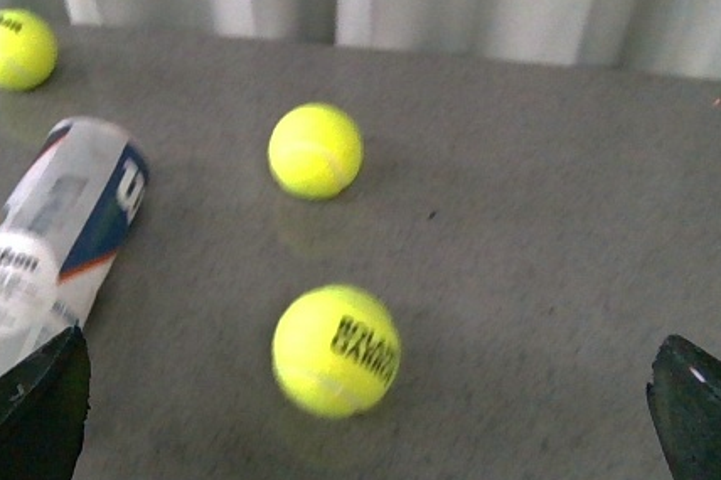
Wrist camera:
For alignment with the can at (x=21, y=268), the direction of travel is left.
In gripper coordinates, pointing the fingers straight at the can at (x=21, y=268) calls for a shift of 16.1 cm left and 14.1 cm down.
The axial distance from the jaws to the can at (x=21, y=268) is 21.5 cm.
